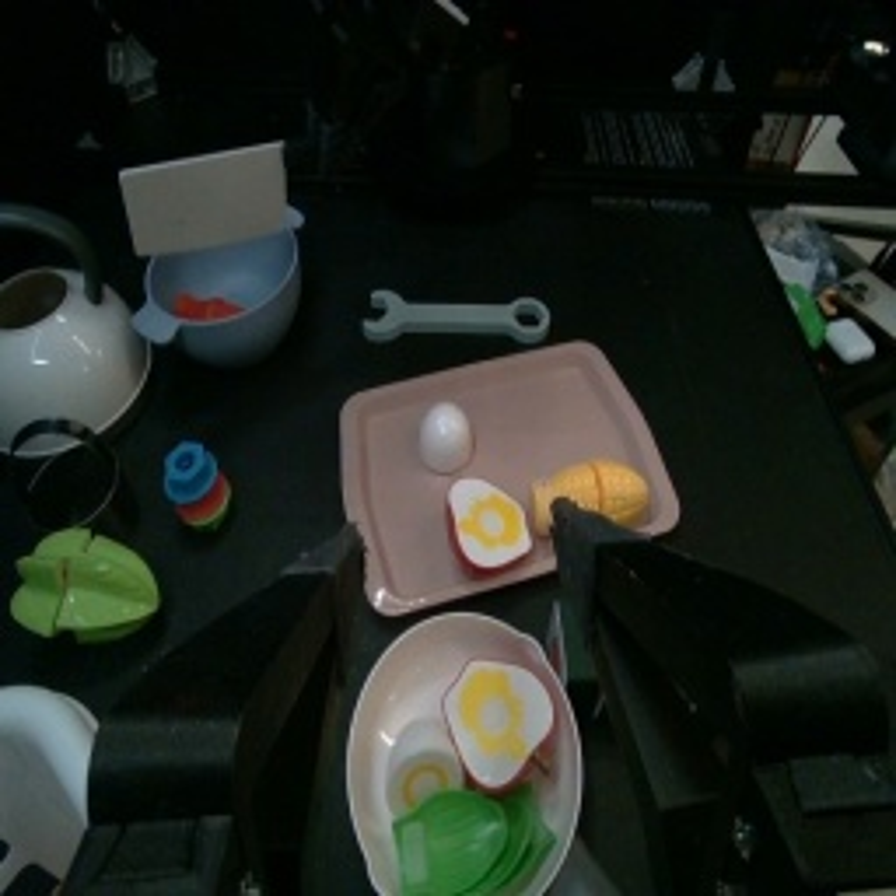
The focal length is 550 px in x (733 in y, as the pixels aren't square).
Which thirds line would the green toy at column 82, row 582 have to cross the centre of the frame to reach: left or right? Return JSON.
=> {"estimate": "right"}
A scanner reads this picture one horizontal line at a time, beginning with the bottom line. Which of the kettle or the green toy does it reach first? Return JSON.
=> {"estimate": "the green toy"}
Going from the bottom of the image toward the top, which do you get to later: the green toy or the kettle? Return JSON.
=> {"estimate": "the kettle"}
